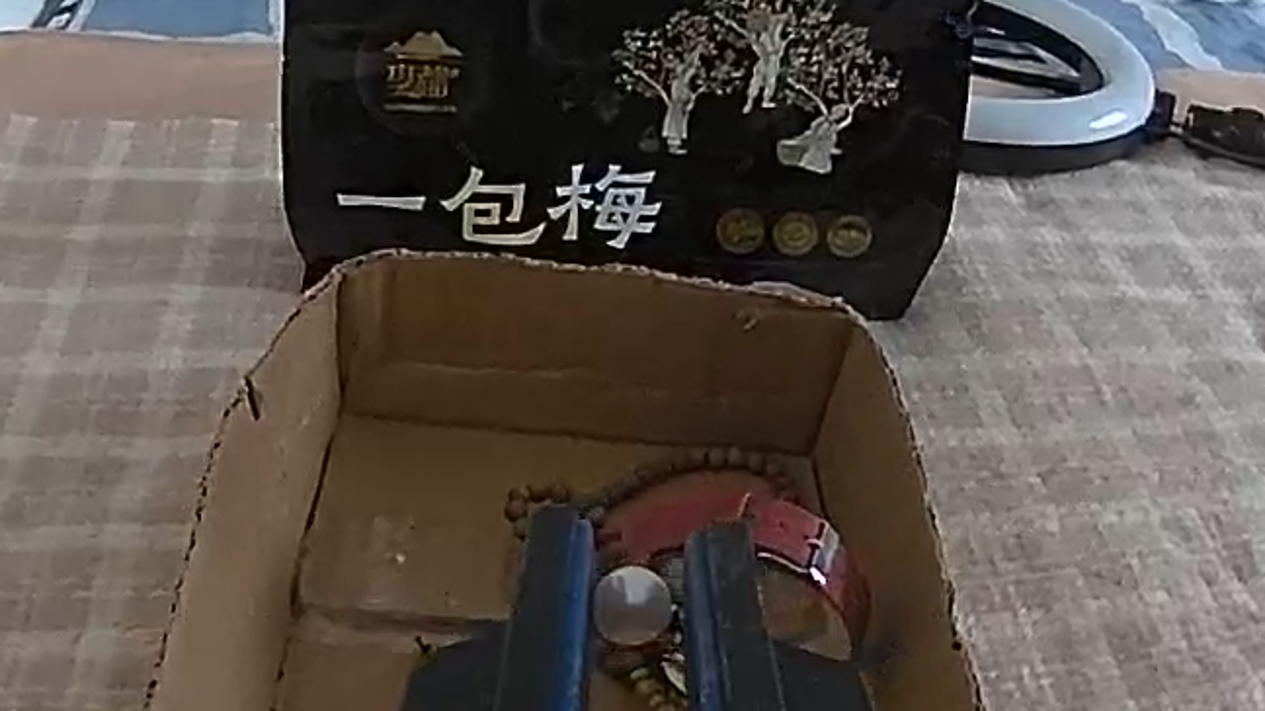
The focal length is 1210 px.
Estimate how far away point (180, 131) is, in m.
0.51
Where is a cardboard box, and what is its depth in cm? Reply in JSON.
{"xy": [412, 393], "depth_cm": 37.5}
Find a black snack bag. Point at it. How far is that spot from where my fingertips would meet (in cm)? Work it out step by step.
Where the fingertips would meet: pixel (627, 559), depth ~ 13.1 cm
Black snack bag: pixel (543, 84), depth ~ 39.9 cm
Forward = object depth - fingertip depth = 39.9 - 13.1 = 26.8 cm
Right of the fingertips ~ -2.8 cm
Down from the fingertips ~ -8.8 cm
Distance = sqrt(forward**2 + right**2 + down**2) = sqrt(26.8**2 + (-2.8)**2 + (-8.8)**2) = 28.3 cm
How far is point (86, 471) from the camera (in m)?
0.35
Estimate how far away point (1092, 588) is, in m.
0.35
